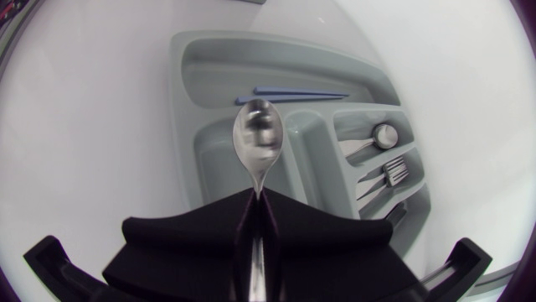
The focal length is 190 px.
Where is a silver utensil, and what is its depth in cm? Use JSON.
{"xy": [383, 138], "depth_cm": 26.2}
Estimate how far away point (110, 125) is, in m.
0.116
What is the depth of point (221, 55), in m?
0.165
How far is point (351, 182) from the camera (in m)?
0.145
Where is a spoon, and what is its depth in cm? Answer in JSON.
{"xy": [257, 129], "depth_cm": 9.8}
